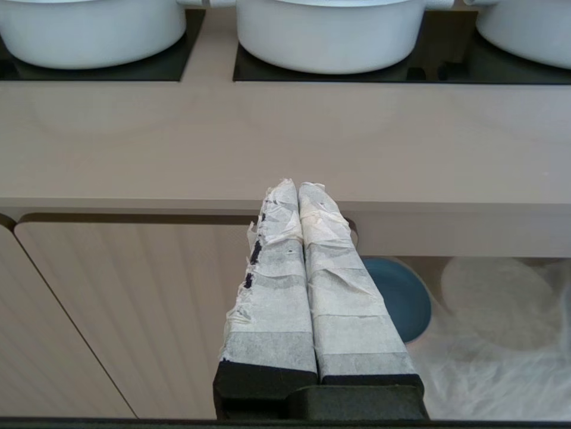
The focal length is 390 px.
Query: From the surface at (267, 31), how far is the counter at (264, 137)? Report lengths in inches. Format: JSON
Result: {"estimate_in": 8.2}
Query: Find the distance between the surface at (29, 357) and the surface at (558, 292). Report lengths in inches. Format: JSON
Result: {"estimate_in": 41.9}
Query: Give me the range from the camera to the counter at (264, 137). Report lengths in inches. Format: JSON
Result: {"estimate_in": 19.5}
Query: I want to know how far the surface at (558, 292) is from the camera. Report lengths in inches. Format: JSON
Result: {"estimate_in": 33.6}
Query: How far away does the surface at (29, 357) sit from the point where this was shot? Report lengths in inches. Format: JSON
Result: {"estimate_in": 25.8}
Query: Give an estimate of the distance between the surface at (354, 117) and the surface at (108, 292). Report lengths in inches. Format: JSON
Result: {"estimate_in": 16.2}
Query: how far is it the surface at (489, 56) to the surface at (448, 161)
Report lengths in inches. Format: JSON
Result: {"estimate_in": 13.9}
